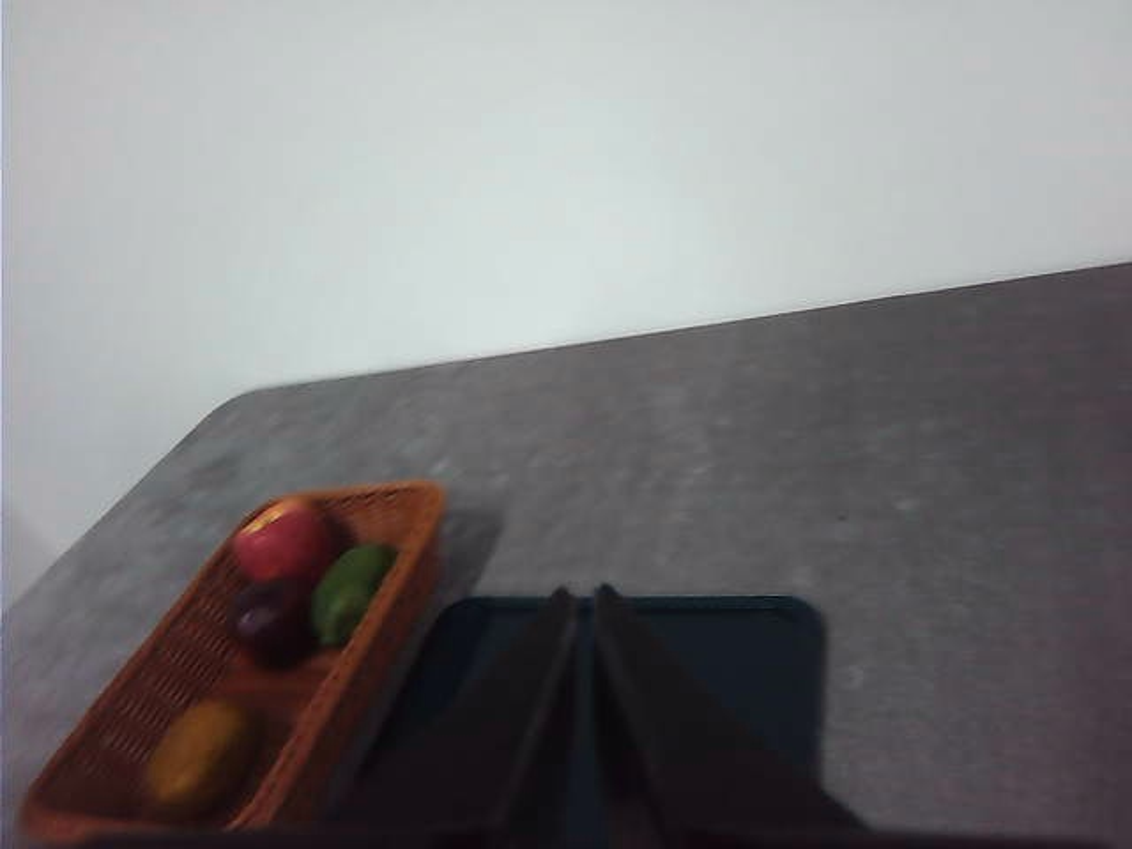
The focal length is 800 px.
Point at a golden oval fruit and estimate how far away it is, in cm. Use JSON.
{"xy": [204, 752], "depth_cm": 48.1}
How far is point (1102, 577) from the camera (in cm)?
43.5
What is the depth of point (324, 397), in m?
0.959
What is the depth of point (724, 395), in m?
0.694
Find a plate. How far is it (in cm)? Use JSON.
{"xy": [727, 653], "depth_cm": 47.0}
